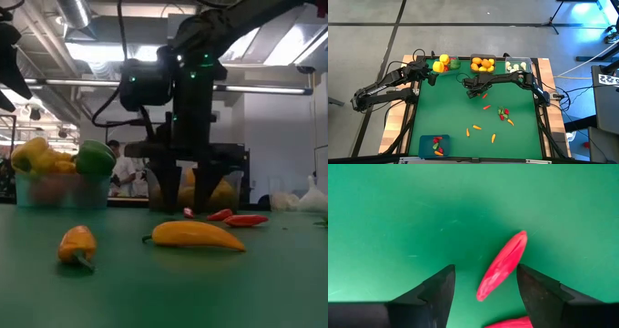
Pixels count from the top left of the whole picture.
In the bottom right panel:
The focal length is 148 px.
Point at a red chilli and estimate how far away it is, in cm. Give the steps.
Position in the image: (503, 265)
Edges: (478, 300), (526, 233)
Span in the image = √((526 − 478)² + (300 − 233)²) = 82 px
Physical span ≈ 6.5 cm
Depth = focal length × physical span / span in the image = 148 × 6.5 / 82 = 11.7 cm
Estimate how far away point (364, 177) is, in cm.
10.5
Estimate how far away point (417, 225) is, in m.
0.11
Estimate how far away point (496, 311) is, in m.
0.13
